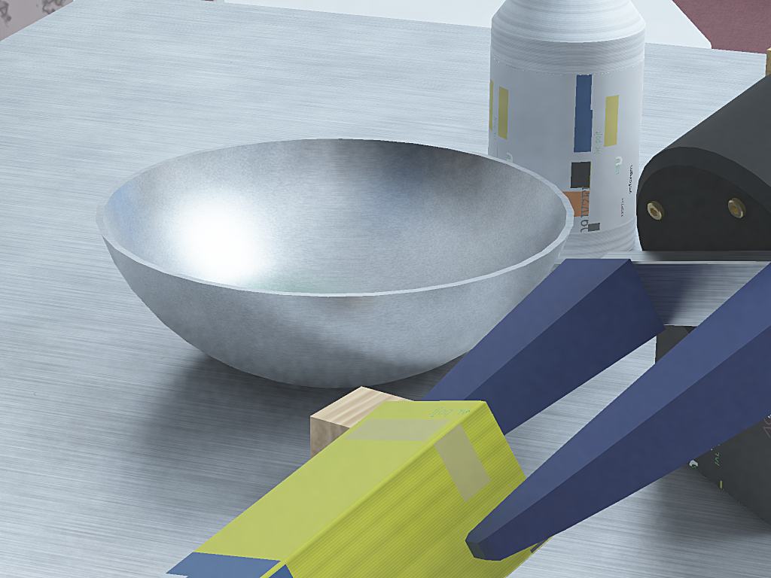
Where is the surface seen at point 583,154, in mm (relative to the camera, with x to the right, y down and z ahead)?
(87, -59, 1067)

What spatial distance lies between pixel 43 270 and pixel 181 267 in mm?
88

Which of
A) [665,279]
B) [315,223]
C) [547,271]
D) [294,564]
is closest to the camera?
[294,564]

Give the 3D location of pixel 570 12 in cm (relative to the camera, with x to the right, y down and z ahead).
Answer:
(8.0, -12.0, 105.2)

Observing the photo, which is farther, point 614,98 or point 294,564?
point 614,98

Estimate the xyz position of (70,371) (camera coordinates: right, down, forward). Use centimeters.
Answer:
(-12.5, 3.3, 96.9)

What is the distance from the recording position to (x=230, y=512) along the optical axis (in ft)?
2.800

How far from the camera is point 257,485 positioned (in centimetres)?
87.3

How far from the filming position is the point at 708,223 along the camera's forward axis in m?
0.608

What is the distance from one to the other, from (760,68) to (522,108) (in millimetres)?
353

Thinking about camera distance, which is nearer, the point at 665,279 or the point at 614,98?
the point at 665,279

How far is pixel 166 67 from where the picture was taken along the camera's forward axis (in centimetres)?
137.4

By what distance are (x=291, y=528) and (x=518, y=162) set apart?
54.3 centimetres

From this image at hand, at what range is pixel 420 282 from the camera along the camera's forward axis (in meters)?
1.034

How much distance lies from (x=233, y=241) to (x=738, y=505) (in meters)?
0.278

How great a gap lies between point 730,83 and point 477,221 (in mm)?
362

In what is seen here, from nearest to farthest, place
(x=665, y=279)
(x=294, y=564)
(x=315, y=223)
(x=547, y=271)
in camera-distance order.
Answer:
(x=294, y=564), (x=665, y=279), (x=547, y=271), (x=315, y=223)

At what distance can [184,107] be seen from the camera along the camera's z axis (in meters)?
1.301

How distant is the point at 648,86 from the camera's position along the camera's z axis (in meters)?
1.344

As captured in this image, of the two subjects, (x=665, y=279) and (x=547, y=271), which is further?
(x=547, y=271)

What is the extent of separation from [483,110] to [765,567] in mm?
525

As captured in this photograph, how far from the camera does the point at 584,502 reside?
53.9 centimetres

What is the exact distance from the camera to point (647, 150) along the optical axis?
4.062 feet
